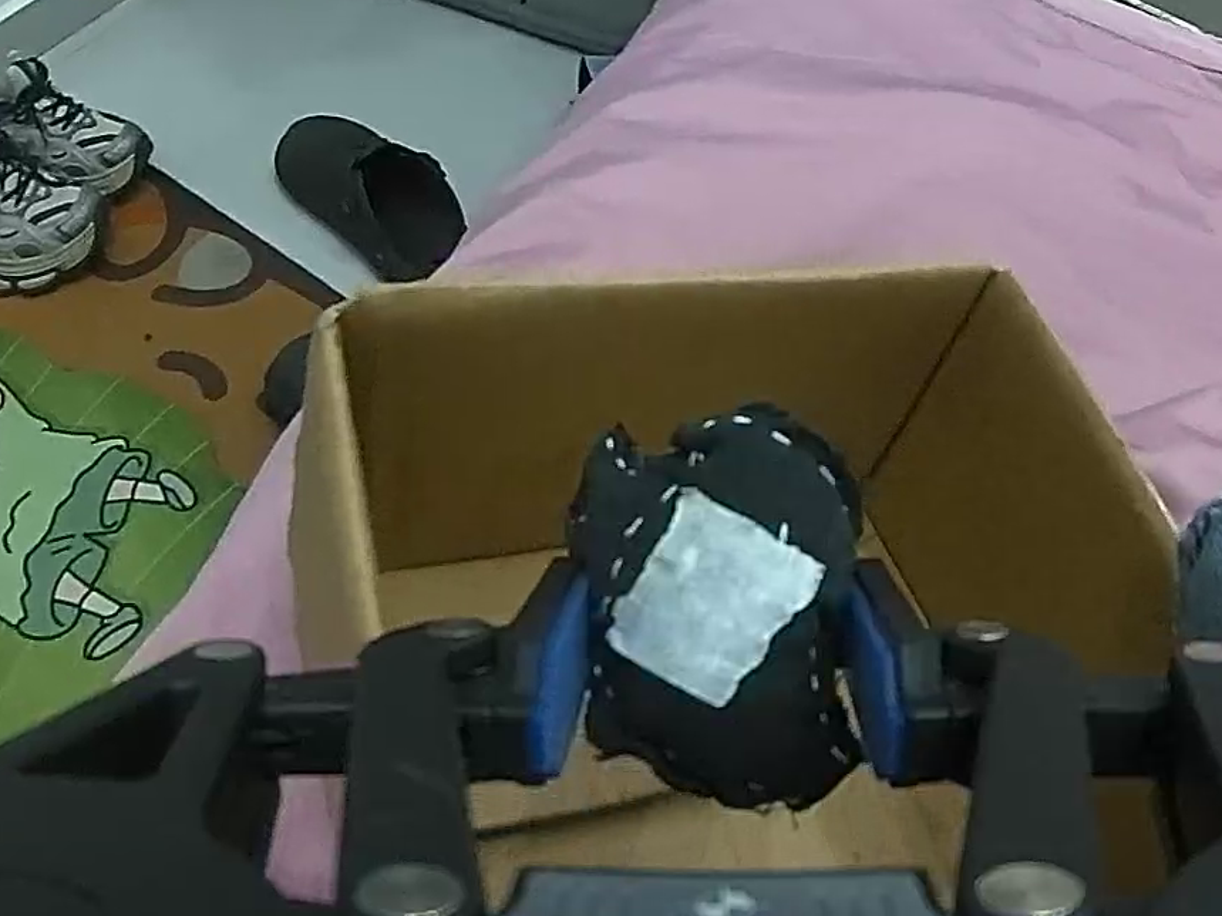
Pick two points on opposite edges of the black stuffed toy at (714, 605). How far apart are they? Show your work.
Physical span ~ 5.4 cm
Edges: (714, 417), (716, 800)
Span in pixels = sqrt((716 - 714)**2 + (800 - 417)**2) = 383 px
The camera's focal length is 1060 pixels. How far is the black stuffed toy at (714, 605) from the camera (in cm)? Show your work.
Depth = focal length * physical span / span in pixels = 1060 * 5.4 / 383 = 14.9 cm
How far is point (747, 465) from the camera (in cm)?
14.7
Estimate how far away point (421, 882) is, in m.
0.061
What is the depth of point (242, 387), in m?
0.855
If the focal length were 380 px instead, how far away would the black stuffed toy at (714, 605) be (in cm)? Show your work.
Depth = focal length * physical span / span in pixels = 380 * 5.4 / 383 = 5.4 cm
